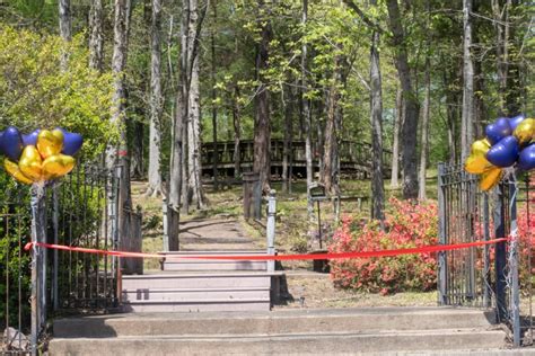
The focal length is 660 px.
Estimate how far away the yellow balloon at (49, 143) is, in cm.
697.7
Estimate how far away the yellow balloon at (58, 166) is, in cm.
691.4
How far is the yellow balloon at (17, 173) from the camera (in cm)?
699.2
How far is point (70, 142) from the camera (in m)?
7.336
